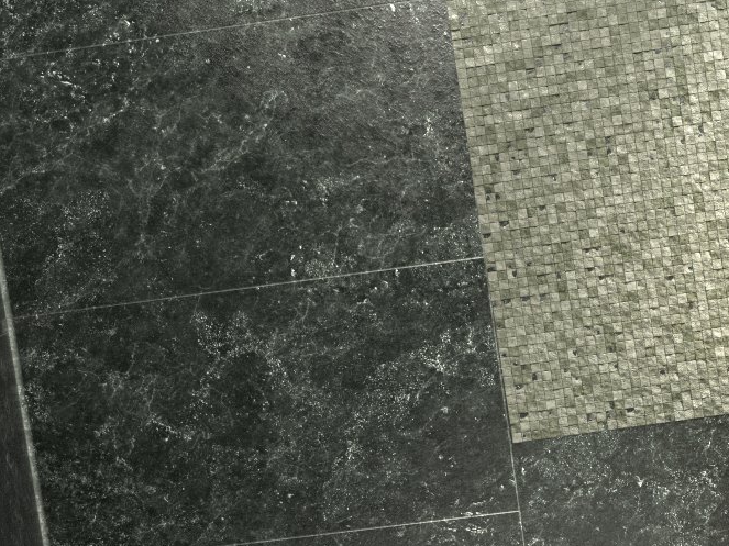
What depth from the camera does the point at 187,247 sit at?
2184 millimetres

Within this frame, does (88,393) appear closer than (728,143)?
No

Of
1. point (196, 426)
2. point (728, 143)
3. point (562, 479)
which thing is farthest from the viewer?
point (196, 426)

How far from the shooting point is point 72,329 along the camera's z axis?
2262 millimetres

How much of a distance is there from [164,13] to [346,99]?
0.43m

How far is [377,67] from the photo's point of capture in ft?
6.72

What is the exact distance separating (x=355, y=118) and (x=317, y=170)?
0.14 metres

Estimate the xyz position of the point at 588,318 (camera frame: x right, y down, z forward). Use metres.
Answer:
(0.46, 0.10, 1.97)

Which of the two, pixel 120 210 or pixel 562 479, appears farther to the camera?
pixel 120 210

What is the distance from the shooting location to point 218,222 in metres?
2.16

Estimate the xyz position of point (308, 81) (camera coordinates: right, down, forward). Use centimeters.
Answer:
(-11, -40, 209)

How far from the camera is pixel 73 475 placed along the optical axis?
229 centimetres

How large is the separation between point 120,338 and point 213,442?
0.98ft

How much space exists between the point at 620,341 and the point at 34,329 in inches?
49.7

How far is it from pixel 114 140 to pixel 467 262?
2.61 ft

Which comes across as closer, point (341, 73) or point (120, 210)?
point (341, 73)

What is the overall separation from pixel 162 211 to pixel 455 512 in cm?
90

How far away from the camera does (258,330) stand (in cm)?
216

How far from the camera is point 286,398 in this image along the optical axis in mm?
2156

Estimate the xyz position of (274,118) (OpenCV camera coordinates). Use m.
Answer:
(-0.18, -0.33, 2.11)

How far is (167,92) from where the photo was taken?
2166 millimetres

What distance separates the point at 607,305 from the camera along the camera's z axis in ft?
6.43

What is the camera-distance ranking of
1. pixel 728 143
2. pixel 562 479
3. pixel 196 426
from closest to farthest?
1. pixel 728 143
2. pixel 562 479
3. pixel 196 426
